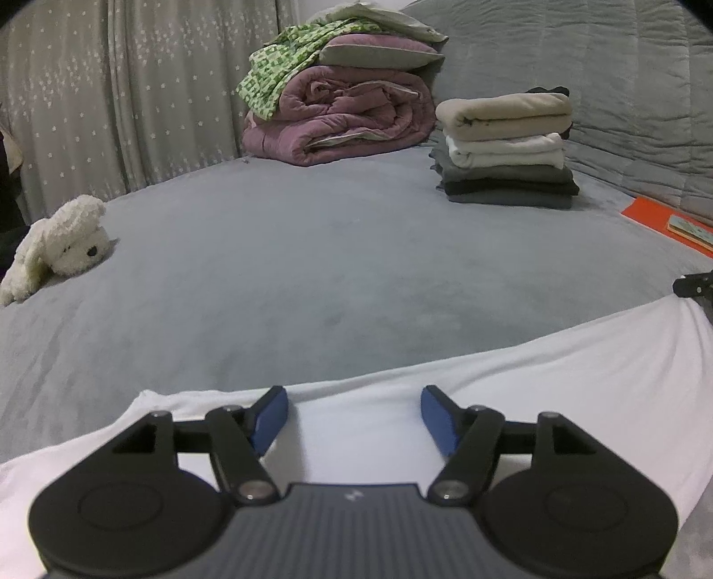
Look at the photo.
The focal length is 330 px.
| the green patterned cloth at pixel <285, 67> observed depth (cm) | 78.4 |
| the grey bed at pixel <312, 267> depth estimate (cm) | 29.4 |
| the rolled mauve blanket at pixel <343, 116> camera distance (cm) | 82.2 |
| distance from the rolled mauve blanket at pixel <343, 116> to the grey bed at pixel <312, 267> (cm) | 73.6 |
| the pillow at pixel <378, 51> depth (cm) | 74.9 |
| the spot at <477, 125> camera distance (cm) | 37.5 |
